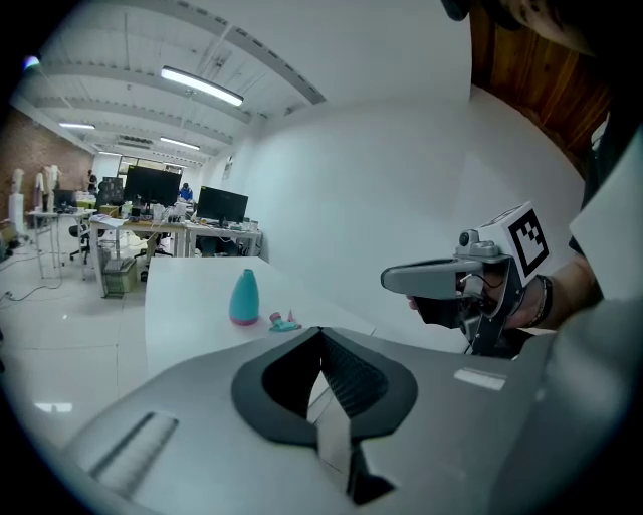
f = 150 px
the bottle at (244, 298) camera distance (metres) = 0.34
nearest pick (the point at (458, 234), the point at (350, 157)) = point at (458, 234)
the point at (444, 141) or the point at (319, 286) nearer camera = point at (444, 141)
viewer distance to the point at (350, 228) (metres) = 1.31
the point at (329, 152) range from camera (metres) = 1.43
